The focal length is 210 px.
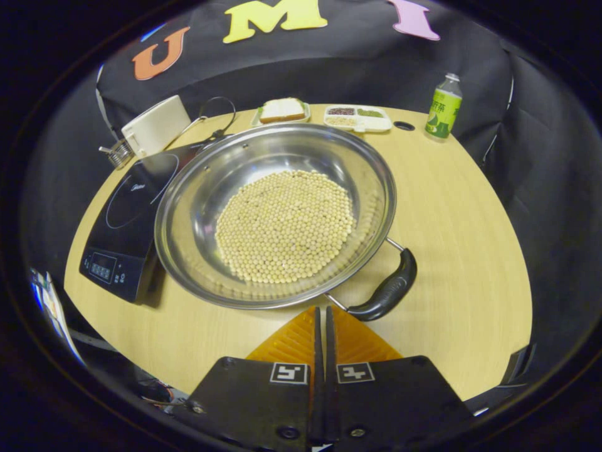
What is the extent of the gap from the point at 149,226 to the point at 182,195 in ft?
0.237

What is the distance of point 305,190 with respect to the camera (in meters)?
0.259

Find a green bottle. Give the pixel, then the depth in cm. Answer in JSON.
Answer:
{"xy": [443, 105], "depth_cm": 26.7}

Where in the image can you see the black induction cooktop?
(126, 201)

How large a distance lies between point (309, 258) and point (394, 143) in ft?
1.103

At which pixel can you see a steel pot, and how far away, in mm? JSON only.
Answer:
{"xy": [199, 188], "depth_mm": 251}

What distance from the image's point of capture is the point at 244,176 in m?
0.282

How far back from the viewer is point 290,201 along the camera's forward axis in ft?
0.834

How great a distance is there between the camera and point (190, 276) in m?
0.167

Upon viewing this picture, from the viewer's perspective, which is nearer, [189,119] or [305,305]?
[305,305]

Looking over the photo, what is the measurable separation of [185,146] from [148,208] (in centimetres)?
18.6

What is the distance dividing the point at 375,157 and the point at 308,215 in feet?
0.357

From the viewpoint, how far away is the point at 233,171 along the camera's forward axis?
27.6cm

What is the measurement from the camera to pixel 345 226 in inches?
8.66

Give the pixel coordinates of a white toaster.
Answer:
(155,125)

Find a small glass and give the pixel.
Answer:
(116,154)

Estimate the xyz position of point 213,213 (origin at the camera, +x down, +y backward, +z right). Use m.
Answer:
(-0.019, -0.257, -0.120)

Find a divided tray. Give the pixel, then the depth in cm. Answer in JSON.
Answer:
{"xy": [356, 117], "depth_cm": 41.4}

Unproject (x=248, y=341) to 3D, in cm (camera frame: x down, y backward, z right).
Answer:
(13.9, -17.8, -6.0)

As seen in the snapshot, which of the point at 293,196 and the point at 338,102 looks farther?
the point at 338,102

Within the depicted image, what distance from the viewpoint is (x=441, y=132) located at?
32.4 cm

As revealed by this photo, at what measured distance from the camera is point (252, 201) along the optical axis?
0.262 m

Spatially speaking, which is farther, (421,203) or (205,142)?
(205,142)
